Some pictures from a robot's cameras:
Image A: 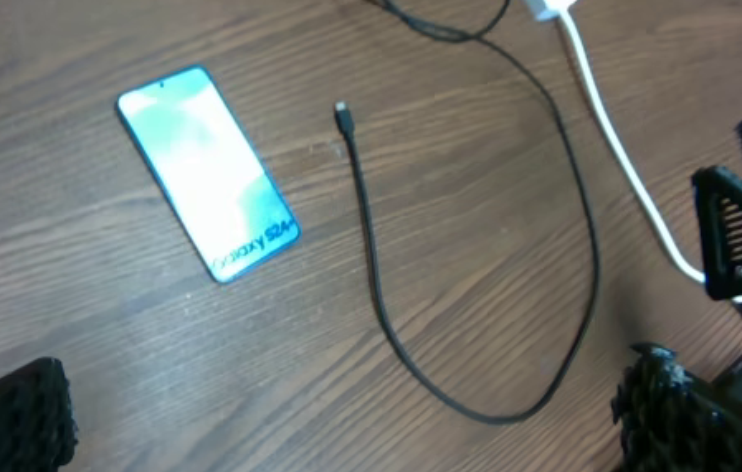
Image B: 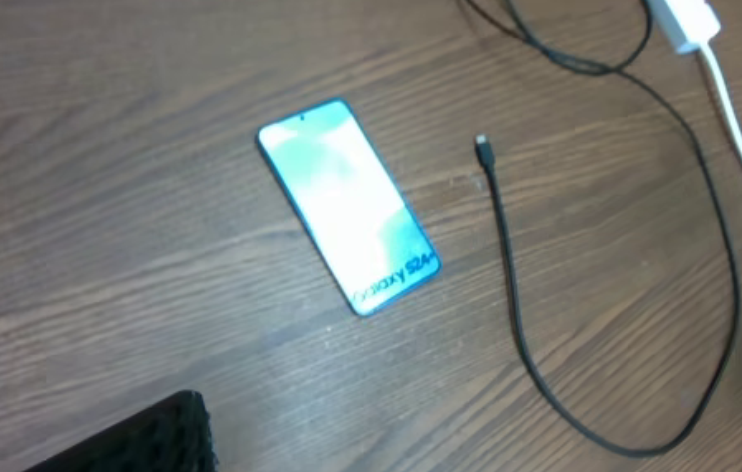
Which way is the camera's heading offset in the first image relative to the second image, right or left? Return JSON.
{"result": "right"}

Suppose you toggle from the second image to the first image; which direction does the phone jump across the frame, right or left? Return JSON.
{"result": "left"}

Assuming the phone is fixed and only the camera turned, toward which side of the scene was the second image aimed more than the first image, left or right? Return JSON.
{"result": "left"}

